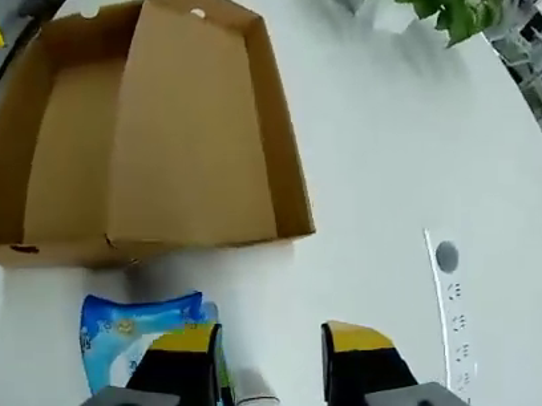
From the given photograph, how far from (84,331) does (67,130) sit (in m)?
0.23

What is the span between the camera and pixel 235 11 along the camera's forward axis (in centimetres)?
30.4

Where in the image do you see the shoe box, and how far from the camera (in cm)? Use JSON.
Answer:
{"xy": [130, 134], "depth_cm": 19.1}

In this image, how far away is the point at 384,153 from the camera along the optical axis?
328 millimetres

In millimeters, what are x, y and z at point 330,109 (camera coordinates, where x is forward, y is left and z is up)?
(338, -75, 119)

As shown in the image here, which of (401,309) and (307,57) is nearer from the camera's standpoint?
(401,309)

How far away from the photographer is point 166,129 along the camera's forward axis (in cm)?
21.5

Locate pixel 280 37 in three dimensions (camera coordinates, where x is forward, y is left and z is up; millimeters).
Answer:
(376, -15, 253)

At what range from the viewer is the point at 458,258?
296mm

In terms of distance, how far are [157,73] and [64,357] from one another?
0.29 meters

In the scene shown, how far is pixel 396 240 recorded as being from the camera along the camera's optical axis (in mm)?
289

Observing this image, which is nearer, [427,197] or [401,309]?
[401,309]

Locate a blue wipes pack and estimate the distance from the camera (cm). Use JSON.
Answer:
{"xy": [140, 337], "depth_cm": 18.1}

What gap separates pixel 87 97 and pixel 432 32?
28.08 inches

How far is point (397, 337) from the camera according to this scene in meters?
0.25

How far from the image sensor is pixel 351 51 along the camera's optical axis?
39.4 centimetres

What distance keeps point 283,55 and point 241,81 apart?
0.349ft

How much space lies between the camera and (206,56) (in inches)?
11.04

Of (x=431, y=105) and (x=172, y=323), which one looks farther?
(x=431, y=105)

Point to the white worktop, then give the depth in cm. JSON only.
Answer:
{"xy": [376, 154], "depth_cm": 32.5}
